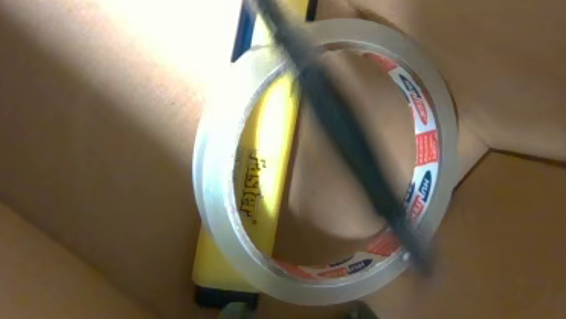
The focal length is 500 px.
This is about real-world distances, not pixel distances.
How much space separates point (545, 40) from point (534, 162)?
69mm

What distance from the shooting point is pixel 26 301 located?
13.0 cm

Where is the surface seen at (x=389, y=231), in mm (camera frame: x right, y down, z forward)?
(40, 27, 185)

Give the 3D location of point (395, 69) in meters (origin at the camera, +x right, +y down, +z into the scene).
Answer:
(0.037, -0.030, 0.163)

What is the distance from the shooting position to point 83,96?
0.536ft

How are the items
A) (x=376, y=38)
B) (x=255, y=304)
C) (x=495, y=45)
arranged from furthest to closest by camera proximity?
(x=255, y=304), (x=376, y=38), (x=495, y=45)

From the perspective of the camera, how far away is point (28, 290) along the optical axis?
13.4cm

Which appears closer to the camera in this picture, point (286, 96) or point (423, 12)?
point (423, 12)

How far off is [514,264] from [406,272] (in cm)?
4.6

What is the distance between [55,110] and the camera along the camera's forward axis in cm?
16.3

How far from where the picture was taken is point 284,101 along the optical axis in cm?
16.1

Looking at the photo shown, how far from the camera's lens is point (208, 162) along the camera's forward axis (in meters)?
0.146

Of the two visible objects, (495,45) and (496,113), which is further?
(496,113)

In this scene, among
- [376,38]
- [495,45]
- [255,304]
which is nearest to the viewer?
[495,45]

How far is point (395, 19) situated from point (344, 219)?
74mm

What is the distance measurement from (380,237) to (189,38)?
0.099 metres

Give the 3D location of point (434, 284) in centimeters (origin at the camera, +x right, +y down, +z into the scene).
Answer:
(5.1, 4.2, 16.6)

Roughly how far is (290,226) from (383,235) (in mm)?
35

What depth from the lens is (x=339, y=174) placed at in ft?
0.597

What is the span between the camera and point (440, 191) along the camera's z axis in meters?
0.177

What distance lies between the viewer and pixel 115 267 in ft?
0.568

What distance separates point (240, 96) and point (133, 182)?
2.09 inches

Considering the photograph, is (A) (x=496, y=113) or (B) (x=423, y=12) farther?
(A) (x=496, y=113)
